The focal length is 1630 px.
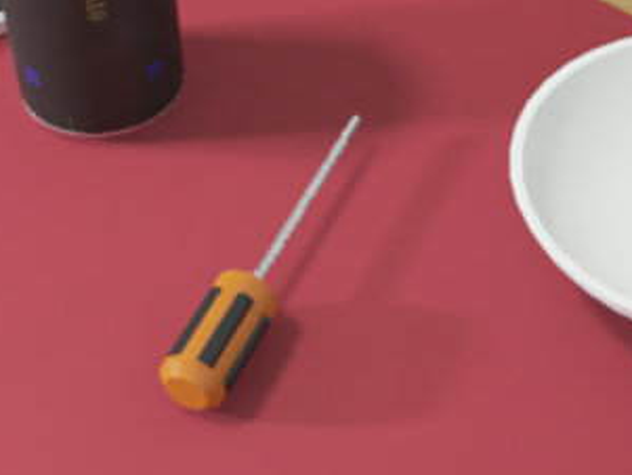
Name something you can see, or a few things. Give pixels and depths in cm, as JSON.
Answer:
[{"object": "screwdriver", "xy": [234, 316], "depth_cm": 44.0}]

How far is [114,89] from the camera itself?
497 mm

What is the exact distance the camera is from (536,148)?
47.7 centimetres

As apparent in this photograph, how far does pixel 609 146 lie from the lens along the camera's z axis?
19.55 inches

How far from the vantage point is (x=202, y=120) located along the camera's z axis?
520 millimetres

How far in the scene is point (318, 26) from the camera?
54.9cm

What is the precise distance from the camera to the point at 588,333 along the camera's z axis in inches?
18.08
